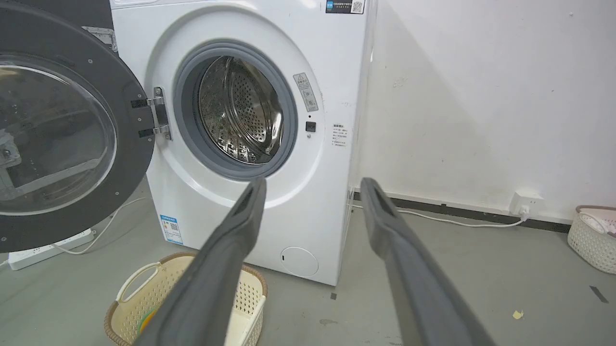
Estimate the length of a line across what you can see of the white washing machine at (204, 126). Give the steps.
Actual span ≈ 58.6 cm
Edge pixels: (56, 111), (356, 143)
Apparent span = √((356 − 56)² + (143 − 111)²) = 302 px
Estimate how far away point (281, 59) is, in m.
0.48
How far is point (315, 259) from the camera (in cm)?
65.3
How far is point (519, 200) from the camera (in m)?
0.91
